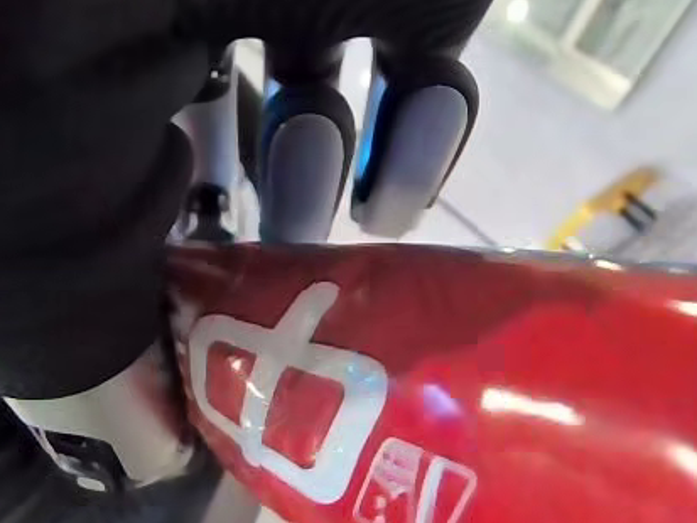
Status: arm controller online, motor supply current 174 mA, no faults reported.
What is the distance between the camera and pixel column 416, row 339 (centimeters)?
Answer:
6.6 cm
Is pixel column 615, row 181 more than 100 cm from where the picture was taken? Reply YES or NO.
Answer:
NO
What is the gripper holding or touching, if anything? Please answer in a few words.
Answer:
A shiny red object with white markings.
Find the depth of pixel column 610, row 172. Report lengths in centimeters.
Answer:
57.8 cm
Tell me the distance from the viewpoint to the point at column 535, row 415. Report lengths in centimeters.
Answer:
5.9 cm
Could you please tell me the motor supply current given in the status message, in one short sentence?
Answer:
The motor supply current is 174 mA.
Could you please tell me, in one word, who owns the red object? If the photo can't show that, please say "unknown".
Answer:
Unknown
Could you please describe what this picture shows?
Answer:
A dark robotic hand with grey fingertip pads is close to a shiny red object with white markings, with a pale surface and a blurry yellow item in the background.
